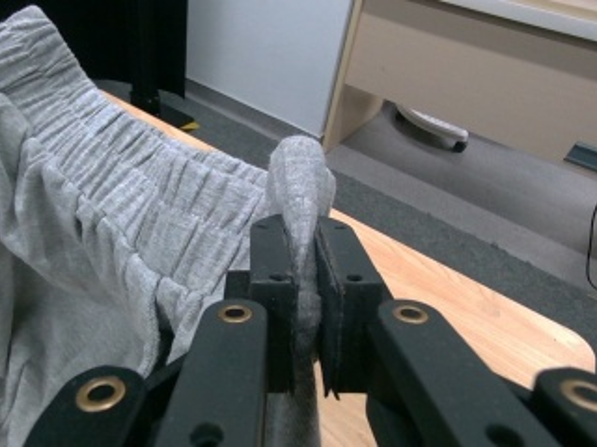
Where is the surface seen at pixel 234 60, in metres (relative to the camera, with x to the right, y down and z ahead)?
(-0.287, -0.724, 1.773)

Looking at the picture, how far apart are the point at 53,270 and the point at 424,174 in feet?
5.668

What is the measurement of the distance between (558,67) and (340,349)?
4.677 feet

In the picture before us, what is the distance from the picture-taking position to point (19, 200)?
185mm

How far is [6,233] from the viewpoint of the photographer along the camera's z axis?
0.191 metres

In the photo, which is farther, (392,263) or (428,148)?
(428,148)

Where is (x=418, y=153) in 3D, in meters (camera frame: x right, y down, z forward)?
(0.545, -0.321, 1.909)

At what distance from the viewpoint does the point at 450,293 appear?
1.522 feet

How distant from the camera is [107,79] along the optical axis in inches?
66.43

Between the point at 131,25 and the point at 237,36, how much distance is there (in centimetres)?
43.1

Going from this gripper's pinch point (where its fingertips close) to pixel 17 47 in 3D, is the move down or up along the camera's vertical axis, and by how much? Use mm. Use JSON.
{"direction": "up", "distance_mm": 99}

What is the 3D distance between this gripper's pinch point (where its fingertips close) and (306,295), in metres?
0.022

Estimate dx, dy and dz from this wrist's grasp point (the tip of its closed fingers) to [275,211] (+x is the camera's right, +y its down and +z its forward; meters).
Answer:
(-0.006, -0.010, 0.020)

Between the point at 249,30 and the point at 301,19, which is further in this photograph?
the point at 249,30

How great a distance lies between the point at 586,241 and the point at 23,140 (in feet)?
6.172

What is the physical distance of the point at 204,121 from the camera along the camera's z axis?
1.837 m

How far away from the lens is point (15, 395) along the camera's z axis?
10.39 inches

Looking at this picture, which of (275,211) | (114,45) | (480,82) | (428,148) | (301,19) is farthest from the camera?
(428,148)

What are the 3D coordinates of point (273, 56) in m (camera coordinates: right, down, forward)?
(-0.106, -0.686, 1.658)

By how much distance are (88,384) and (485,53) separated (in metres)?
1.473

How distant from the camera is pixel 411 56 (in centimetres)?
140.7

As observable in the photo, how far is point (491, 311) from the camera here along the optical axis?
0.453 m

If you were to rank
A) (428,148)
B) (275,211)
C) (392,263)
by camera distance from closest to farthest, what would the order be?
(275,211) → (392,263) → (428,148)

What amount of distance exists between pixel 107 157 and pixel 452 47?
1.373 metres

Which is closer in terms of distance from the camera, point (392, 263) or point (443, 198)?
point (392, 263)

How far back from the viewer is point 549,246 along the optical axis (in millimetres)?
1555

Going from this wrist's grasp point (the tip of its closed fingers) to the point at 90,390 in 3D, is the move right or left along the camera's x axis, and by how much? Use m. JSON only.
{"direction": "left", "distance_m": 0.027}
